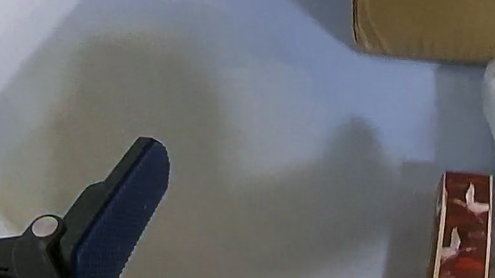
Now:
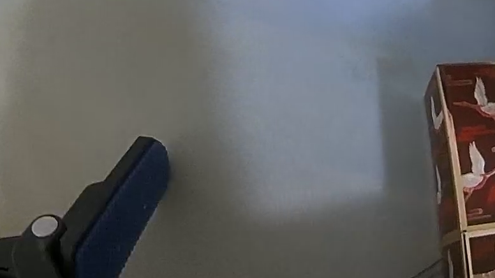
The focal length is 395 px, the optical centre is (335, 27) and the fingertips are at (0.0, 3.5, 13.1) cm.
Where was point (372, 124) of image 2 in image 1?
[384, 208]
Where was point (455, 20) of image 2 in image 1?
[454, 132]
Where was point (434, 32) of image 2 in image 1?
[437, 141]
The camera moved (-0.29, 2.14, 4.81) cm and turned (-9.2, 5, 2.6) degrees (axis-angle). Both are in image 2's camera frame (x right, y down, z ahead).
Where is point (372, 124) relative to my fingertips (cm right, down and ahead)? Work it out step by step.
In image 1: (384, 208)
Lens distortion: too large to triangulate
Estimated depth ≈ 12.2 cm
Right of the camera = (x − centre x) × depth ÷ focal length = (372 − 335) × 12.2 ÷ 395 = 1.1 cm
Down from the camera = (y − centre y) × depth ÷ focal length = (124 − 27) × 12.2 ÷ 395 = 3.0 cm
Offset = (right, down, depth) − fingertips = (1.1, 3.0, 12.2) − (0.0, 3.5, 13.1) = (1.1, -0.5, -0.9) cm
Would the fingertips close on that exact spot? yes
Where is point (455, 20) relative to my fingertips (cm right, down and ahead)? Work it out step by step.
In image 1: (454, 132)
Lens distortion: too large to triangulate
Estimated depth ≈ 14.7 cm
Right of the camera = (x − centre x) × depth ÷ focal length = (455 − 335) × 14.7 ÷ 395 = 4.5 cm
Down from the camera = (y − centre y) × depth ÷ focal length = (20 − 27) × 14.7 ÷ 395 = -0.3 cm
Offset = (right, down, depth) − fingertips = (4.5, -0.3, 14.7) − (0.0, 3.5, 13.1) = (4.5, -3.8, 1.6) cm
Would the fingertips close on that exact spot? no
